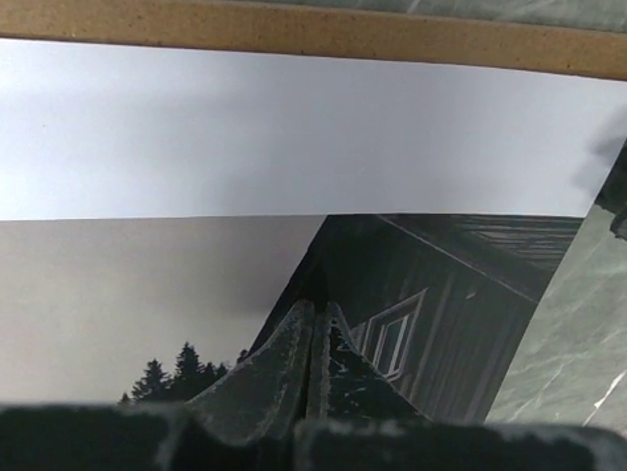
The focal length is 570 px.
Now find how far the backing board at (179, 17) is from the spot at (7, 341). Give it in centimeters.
about 8.7 centimeters
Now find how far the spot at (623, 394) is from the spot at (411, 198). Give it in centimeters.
about 15.3 centimeters
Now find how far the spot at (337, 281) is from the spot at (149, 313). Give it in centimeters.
about 4.7 centimeters
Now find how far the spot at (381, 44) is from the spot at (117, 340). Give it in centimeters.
about 9.4 centimeters
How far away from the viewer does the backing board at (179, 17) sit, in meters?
about 0.101 meters
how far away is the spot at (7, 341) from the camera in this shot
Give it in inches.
about 5.4 inches
